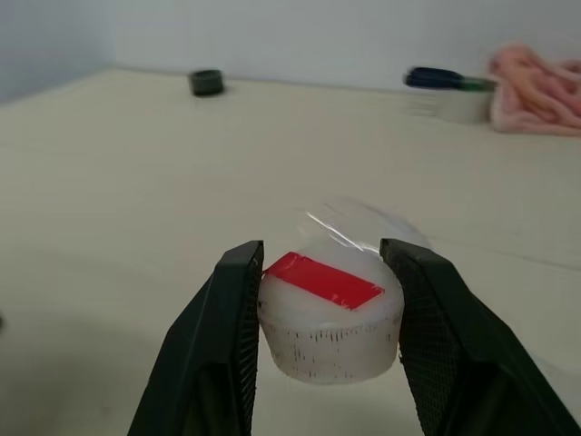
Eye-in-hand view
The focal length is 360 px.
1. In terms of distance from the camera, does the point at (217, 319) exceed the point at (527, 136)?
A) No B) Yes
A) No
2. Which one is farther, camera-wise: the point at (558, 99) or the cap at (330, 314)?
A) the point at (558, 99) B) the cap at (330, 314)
A) the point at (558, 99)
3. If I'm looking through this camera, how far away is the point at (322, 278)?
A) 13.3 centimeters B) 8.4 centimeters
B) 8.4 centimeters
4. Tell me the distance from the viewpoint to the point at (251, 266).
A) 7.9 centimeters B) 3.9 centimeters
A) 7.9 centimeters
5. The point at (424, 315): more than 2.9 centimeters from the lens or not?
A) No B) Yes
B) Yes
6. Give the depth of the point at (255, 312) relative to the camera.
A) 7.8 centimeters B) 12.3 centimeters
A) 7.8 centimeters
